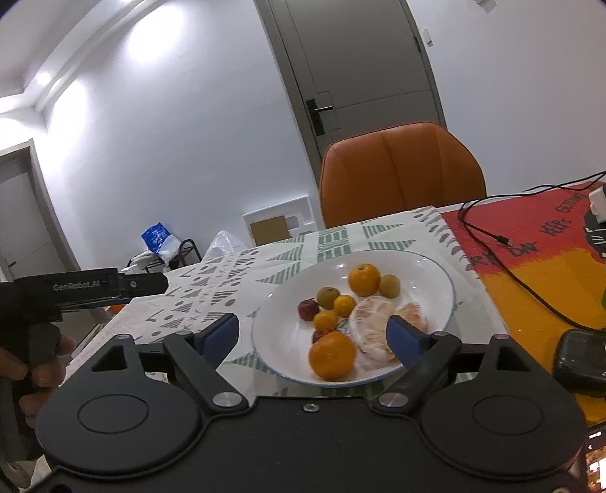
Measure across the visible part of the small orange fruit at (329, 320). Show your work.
Real span ~ 2.6 cm
Endpoints: (313, 320), (338, 320)
Span in pixels = 338 - 313 = 25 px
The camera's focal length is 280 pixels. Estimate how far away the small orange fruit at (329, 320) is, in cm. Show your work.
Distance from the camera = focal length * real span / span in pixels = 280 * 2.6 / 25 = 29.1 cm
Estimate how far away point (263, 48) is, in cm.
138.7
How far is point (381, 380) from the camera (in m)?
0.218
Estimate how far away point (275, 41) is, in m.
1.361
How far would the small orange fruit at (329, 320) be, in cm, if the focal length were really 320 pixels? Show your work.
Distance from the camera = focal length * real span / span in pixels = 320 * 2.6 / 25 = 33.3 cm
